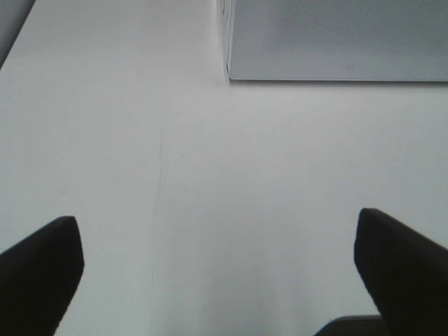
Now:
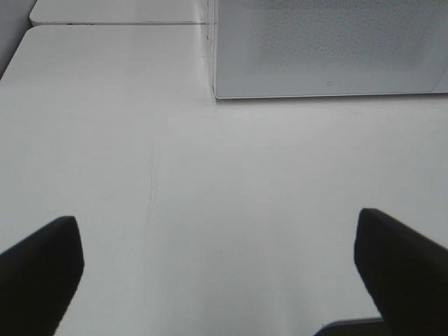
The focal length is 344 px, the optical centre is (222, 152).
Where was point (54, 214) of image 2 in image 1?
[61, 191]
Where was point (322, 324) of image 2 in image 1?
[329, 319]
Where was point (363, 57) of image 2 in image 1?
[388, 40]
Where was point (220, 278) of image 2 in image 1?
[227, 265]
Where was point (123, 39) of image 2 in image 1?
[135, 11]
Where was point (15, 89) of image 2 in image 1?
[24, 60]
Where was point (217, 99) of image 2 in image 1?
[231, 80]
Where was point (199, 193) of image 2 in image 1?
[208, 176]
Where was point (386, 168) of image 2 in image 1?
[405, 159]
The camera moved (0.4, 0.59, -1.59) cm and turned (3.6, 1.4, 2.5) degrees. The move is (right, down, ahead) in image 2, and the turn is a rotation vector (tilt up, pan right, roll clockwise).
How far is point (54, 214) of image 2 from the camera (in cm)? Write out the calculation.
Same point in image 1: (61, 191)
Lens distortion: small
Without the rotation = (61, 191) rotated by (-3.6, -1.4, -2.5) degrees = (51, 221)
Shift in y = 221 - 214 = 7 px, too small to triangulate
Depth by eye ≈ 42.2 cm
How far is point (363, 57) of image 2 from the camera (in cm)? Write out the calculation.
Same point in image 1: (388, 40)
Lens distortion: small
Without the rotation = (388, 40) rotated by (-3.6, -1.4, -2.5) degrees = (370, 58)
Shift in x = 370 - 363 = 7 px, too small to triangulate
Depth by eye ≈ 51.8 cm
